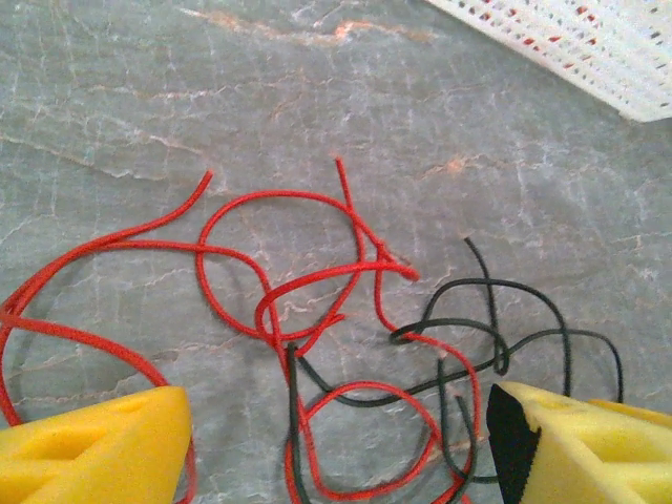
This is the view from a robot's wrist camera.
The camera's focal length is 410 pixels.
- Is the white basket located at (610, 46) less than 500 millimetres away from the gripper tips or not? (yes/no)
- Yes
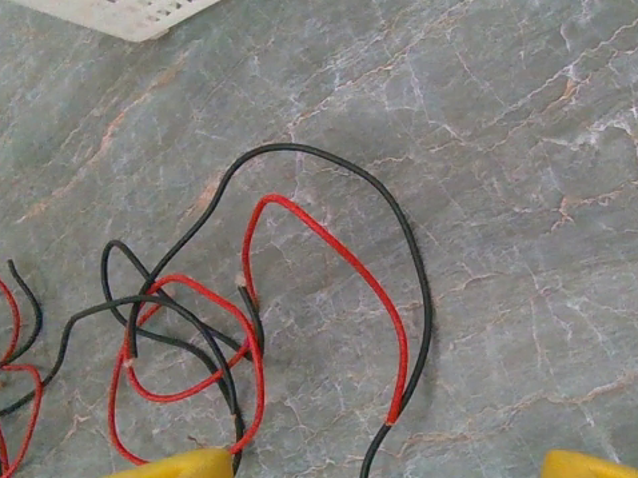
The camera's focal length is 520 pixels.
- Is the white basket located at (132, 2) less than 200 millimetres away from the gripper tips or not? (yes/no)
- No
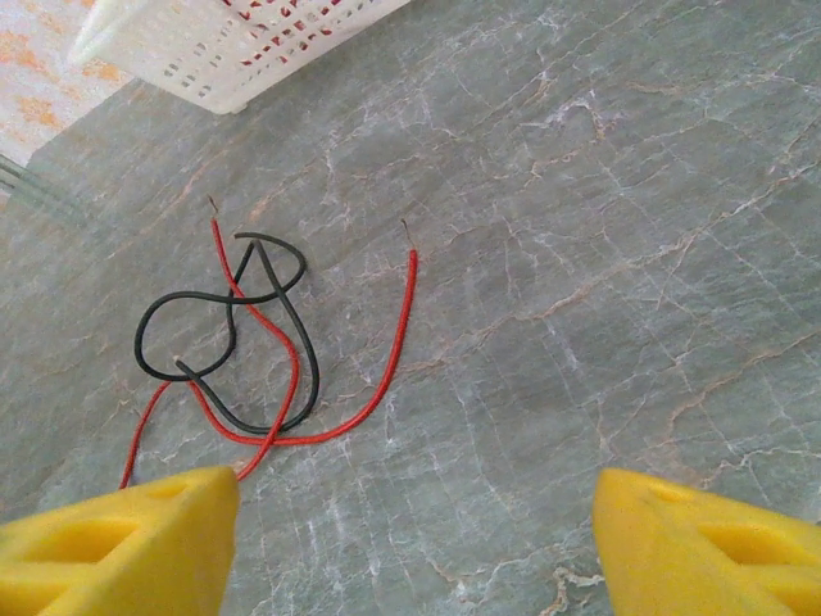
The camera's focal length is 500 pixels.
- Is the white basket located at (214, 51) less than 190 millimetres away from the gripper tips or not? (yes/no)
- No
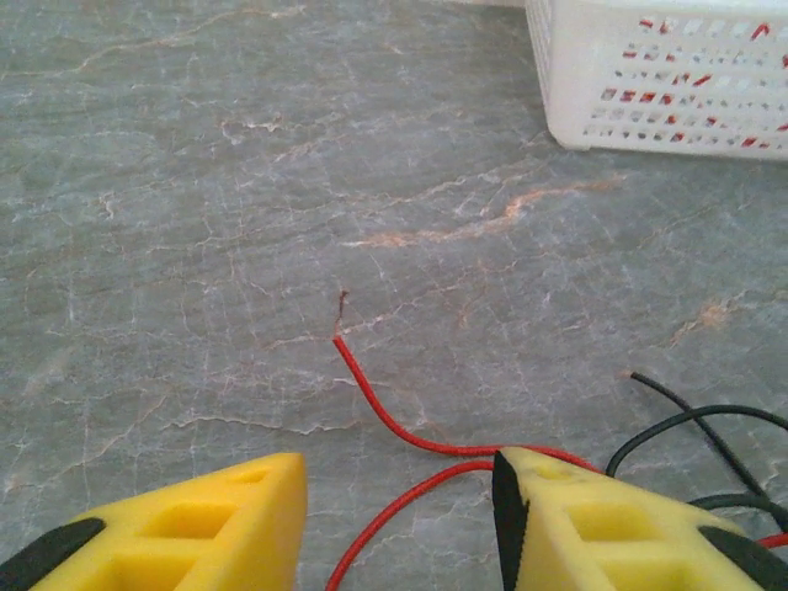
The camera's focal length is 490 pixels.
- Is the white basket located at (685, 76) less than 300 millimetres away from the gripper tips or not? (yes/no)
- Yes
